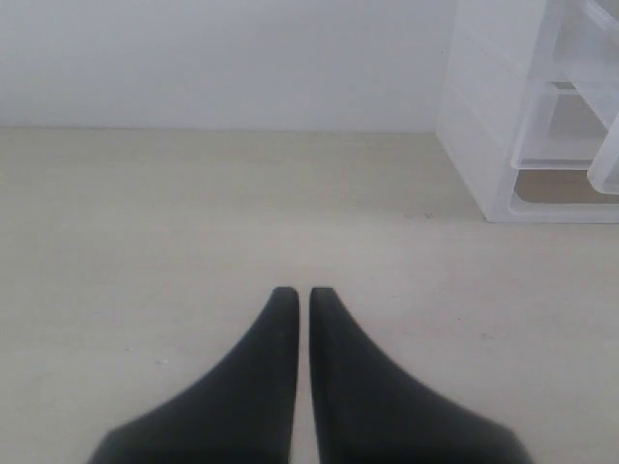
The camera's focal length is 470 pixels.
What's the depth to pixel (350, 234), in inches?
18.0 inches

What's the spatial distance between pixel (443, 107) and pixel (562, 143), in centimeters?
20.1 centimeters

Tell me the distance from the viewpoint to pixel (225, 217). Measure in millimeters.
480 millimeters

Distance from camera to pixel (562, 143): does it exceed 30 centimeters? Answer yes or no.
yes

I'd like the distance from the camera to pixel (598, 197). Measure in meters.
0.496 meters

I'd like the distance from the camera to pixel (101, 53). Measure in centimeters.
58.7 centimeters

